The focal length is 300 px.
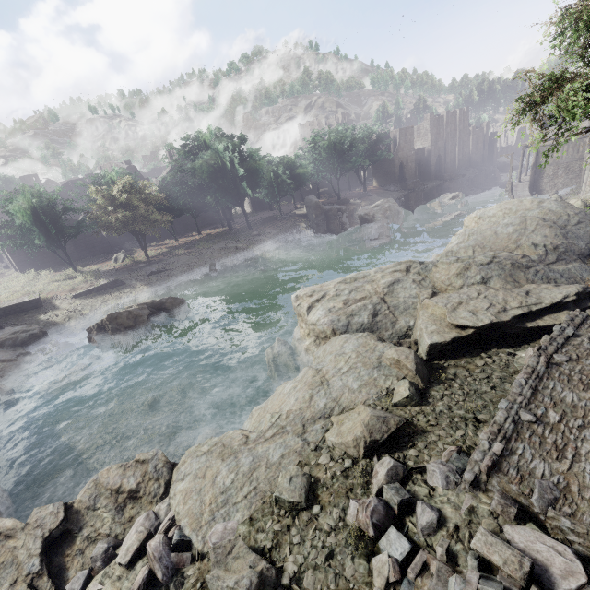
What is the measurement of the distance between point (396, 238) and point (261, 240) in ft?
51.8

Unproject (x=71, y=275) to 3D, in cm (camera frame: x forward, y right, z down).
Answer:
(2941, -2228, -198)

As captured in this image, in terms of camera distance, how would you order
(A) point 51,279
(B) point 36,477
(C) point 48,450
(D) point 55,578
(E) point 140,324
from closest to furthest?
(D) point 55,578 → (B) point 36,477 → (C) point 48,450 → (E) point 140,324 → (A) point 51,279

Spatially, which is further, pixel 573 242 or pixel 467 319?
pixel 573 242

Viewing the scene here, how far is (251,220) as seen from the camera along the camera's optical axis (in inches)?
1853

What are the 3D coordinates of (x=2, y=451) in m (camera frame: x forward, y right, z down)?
(11.97, -11.88, 6.34)

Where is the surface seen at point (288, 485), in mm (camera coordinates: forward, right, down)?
(5906, -138, 3811)

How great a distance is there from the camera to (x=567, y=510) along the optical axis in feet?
14.5

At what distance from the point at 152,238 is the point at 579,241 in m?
47.1

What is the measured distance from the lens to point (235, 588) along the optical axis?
4.31 meters

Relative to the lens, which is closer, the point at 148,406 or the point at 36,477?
the point at 36,477

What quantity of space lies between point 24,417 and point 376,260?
26079 millimetres

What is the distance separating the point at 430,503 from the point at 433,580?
1227 millimetres

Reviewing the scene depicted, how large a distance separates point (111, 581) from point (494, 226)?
844 inches

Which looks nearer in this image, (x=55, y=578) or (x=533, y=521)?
(x=533, y=521)

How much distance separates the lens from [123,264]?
3119 cm

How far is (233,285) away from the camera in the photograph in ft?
85.3

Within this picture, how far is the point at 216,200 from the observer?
3606 centimetres

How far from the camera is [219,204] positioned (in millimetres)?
36375

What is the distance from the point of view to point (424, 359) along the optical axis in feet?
29.7

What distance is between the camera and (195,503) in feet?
21.1

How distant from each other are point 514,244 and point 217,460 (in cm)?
1695

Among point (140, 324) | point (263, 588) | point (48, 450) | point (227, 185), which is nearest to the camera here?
point (263, 588)
